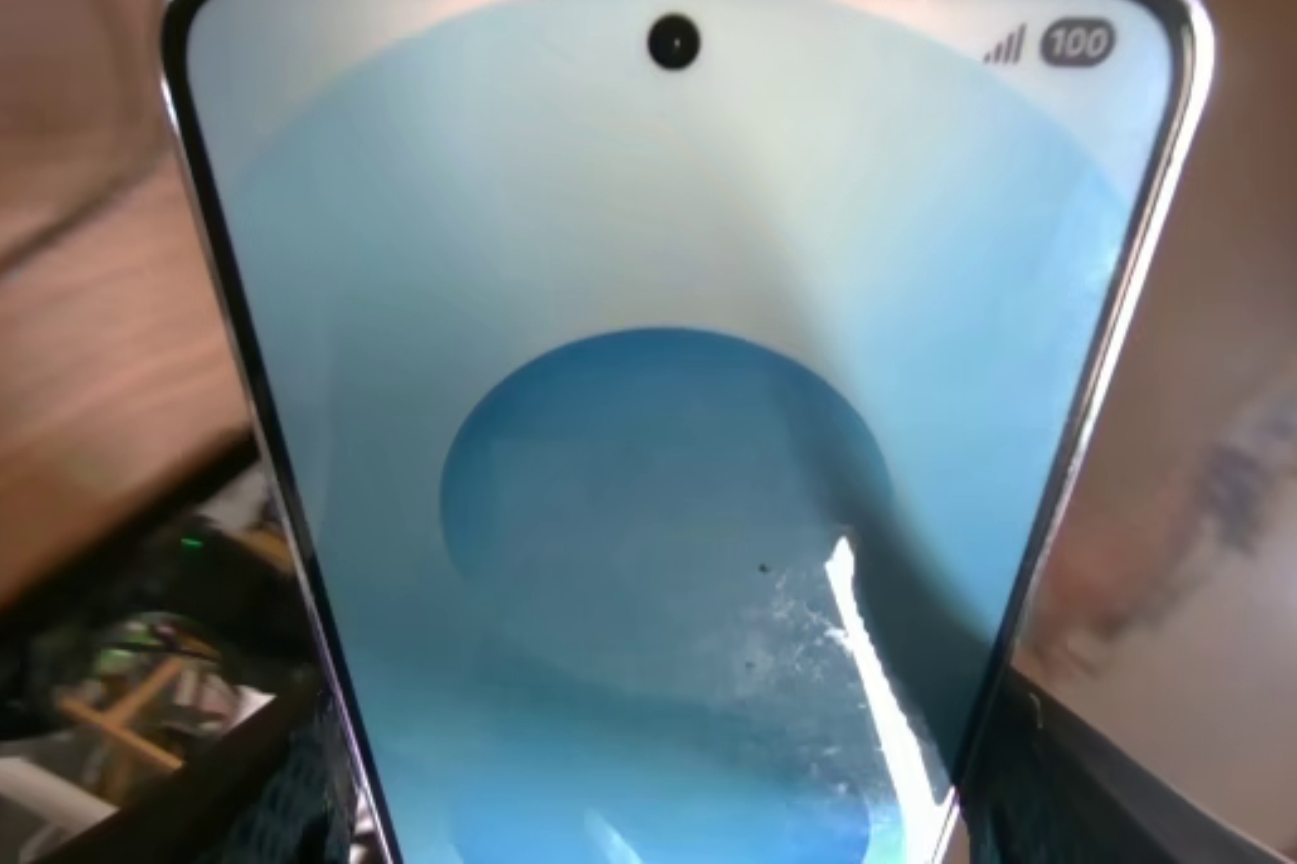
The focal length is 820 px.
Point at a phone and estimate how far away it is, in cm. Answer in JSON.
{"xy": [678, 225], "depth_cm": 6.2}
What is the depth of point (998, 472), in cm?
7.2
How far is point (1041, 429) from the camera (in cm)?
7.0
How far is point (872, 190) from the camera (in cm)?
6.0
